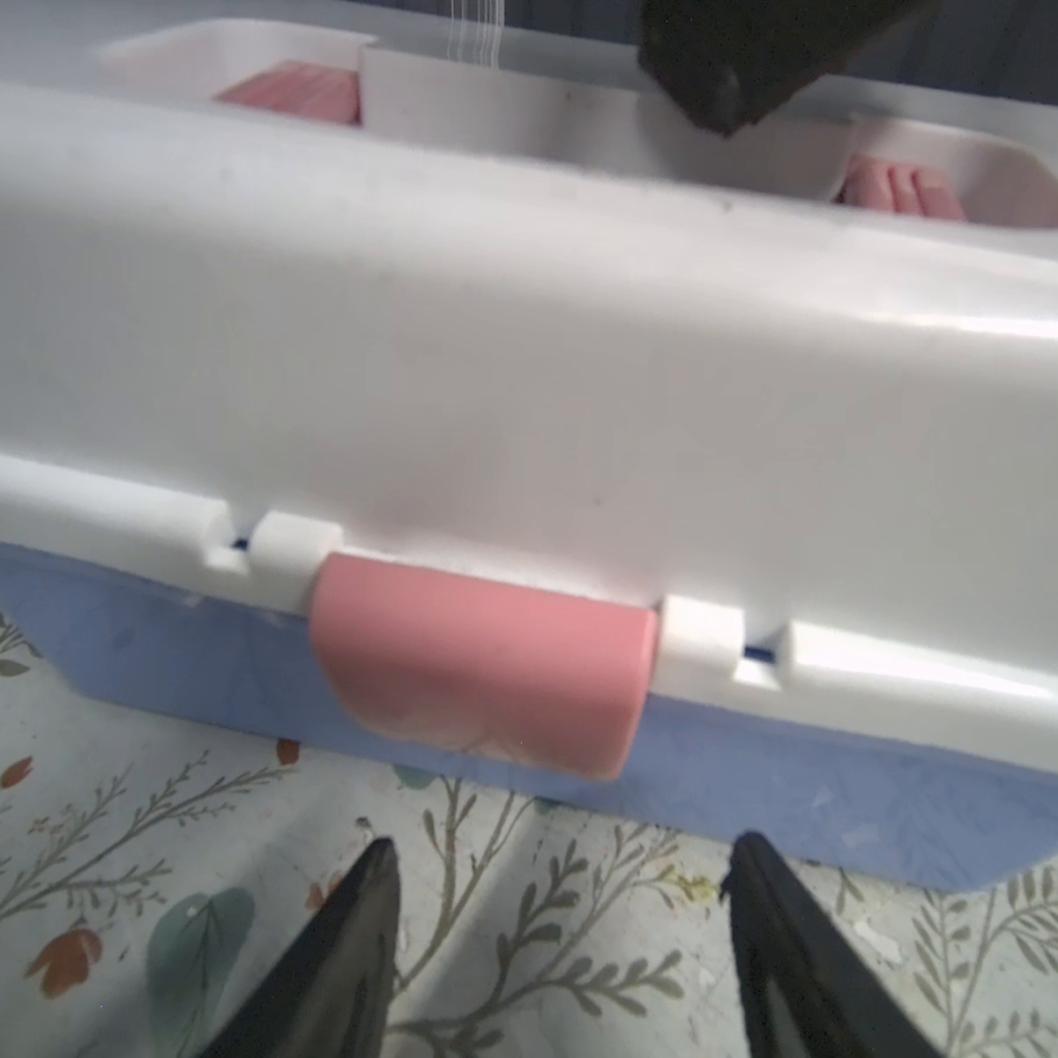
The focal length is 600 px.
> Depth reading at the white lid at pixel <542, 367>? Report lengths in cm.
6.8 cm
